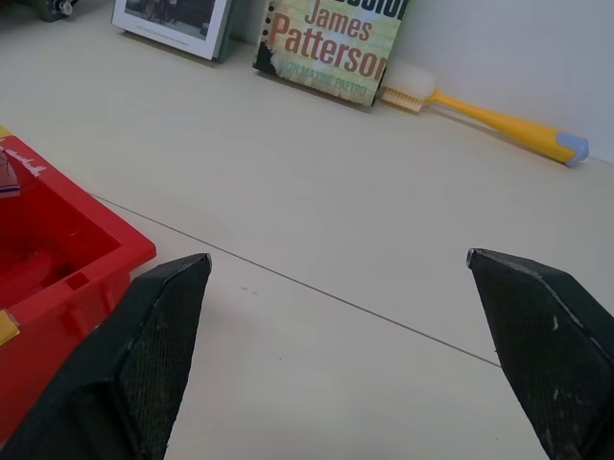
Taking depth into account, the spot at pixel 88,22 and the spot at pixel 283,255 are 516 millimeters apart.
The spot at pixel 539,375 appears at a camera distance of 73 millimeters.
The spot at pixel 276,304 has a depth from the camera of 260 millimeters.
The depth of the spot at pixel 158,322 is 70 millimeters.
